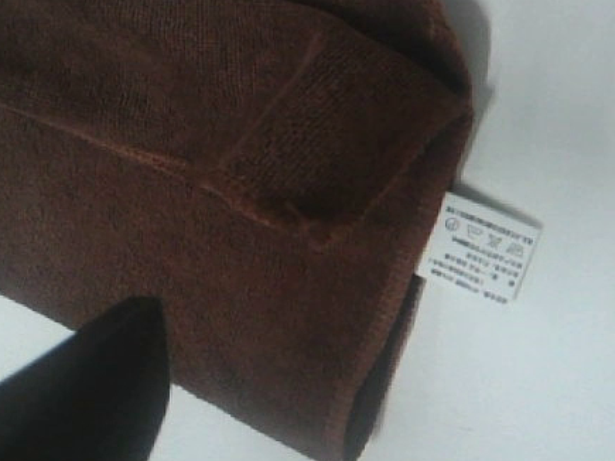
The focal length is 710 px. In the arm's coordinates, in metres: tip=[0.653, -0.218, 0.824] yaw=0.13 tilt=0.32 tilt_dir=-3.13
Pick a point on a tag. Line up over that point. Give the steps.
Tag: pixel (478, 249)
Spot straight below the gripper: (498, 188)
Offset right in the image ≈ -0.004 m
Offset up in the image ≈ -0.019 m
Image right, in the arm's axes = (cos(yaw), sin(yaw)) = (cos(0.13), sin(0.13)) = (0.992, 0.130)
Image up, in the arm's axes = (-sin(yaw), cos(yaw)) = (-0.130, 0.992)
Move = offset right · image right + offset up · image up = -0.004 · (0.992, 0.130) + (-0.019) · (-0.130, 0.992) = (-0.001, -0.019) m
New position = tip + move = (0.653, -0.218) + (-0.001, -0.019) = (0.652, -0.237) m
Length of the move = √((-0.001)² + (-0.019)²) = 0.019 m
Lined up before the move (within 0.02 m)? 0.019 < 0.02, so yes
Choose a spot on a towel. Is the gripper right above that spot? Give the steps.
Towel: pixel (215, 95)
Spot straight below the gripper: (498, 188)
Offset right in the image ≈ -0.082 m
Offset up in the image ≈ 0.021 m
Image right, in the arm's axes = (cos(yaw), sin(yaw)) = (cos(0.13), sin(0.13)) = (0.992, 0.130)
Image up, in the arm's axes = (-sin(yaw), cos(yaw)) = (-0.130, 0.992)
Move = offset right · image right + offset up · image up = -0.082 · (0.992, 0.130) + 0.021 · (-0.130, 0.992) = (-0.084, 0.010) m
New position = tip + move = (0.653, -0.218) + (-0.084, 0.010) = (0.569, -0.208) m
Length of the move = √((-0.084)² + 0.010²) = 0.085 m
Lined up (within 0.02 m)? 0.085 ≥ 0.02, so no
